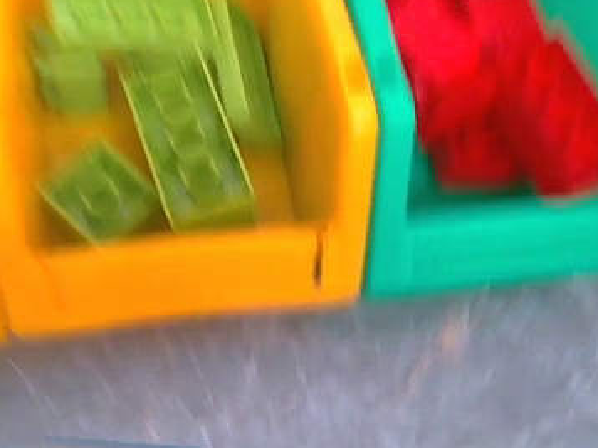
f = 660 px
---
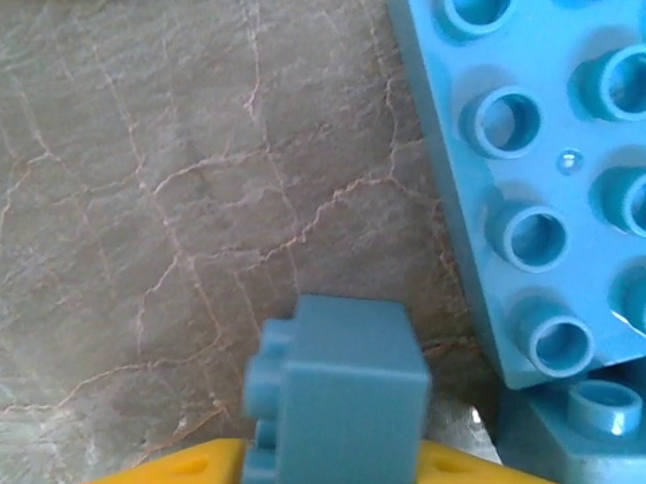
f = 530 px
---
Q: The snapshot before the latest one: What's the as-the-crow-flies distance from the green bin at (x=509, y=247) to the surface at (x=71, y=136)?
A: About 17.3 cm
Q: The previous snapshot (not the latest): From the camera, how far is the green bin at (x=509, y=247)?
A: About 23.6 cm
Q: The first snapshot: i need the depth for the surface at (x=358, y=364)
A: About 25.4 cm
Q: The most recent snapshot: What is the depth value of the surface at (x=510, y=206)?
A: About 7.4 cm
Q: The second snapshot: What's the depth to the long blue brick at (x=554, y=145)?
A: About 7.3 cm
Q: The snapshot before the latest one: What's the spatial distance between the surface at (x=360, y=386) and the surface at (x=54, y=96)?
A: About 16.3 cm
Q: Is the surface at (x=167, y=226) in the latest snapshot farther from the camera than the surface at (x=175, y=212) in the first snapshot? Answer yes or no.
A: No
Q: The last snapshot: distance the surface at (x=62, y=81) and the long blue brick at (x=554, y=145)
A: About 8.1 cm
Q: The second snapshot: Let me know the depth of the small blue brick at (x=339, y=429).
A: About 6.9 cm
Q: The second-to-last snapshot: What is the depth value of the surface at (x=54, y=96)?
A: About 25.5 cm
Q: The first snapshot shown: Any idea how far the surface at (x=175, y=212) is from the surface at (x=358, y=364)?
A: About 9.2 cm
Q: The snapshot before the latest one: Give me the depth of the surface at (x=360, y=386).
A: About 25.0 cm
